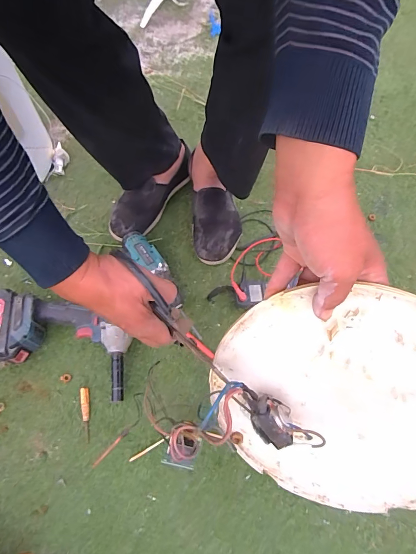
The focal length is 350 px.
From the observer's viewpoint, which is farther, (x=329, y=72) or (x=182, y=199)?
(x=182, y=199)

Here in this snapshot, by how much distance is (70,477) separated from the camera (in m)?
0.57

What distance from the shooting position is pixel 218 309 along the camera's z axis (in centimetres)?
67.4

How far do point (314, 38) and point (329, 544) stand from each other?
24.64 inches

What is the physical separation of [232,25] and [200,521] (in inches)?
27.00

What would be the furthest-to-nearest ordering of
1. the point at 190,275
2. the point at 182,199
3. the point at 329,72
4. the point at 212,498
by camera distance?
the point at 182,199
the point at 190,275
the point at 212,498
the point at 329,72

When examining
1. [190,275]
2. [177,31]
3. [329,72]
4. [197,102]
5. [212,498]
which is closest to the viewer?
[329,72]

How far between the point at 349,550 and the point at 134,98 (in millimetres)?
750

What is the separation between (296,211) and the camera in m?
0.27

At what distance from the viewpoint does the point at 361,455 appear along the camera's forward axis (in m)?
0.38

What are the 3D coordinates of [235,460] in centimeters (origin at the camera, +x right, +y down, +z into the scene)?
(4.5, 29.8, 56.4)

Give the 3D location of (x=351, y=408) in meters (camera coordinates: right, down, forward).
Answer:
(0.148, 0.136, 0.359)

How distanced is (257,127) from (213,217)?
0.892 ft

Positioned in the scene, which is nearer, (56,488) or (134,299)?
(134,299)

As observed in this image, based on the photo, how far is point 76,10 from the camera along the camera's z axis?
0.41 meters

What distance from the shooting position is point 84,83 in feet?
1.49

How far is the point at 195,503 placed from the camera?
53.8 cm

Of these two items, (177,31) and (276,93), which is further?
(177,31)

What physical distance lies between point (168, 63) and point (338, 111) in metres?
1.02

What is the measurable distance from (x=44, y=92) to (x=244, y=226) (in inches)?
17.50

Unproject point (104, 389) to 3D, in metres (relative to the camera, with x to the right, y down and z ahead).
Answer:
(-0.183, 0.199, 0.613)

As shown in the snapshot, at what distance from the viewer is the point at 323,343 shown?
0.34 meters

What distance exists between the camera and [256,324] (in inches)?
13.80
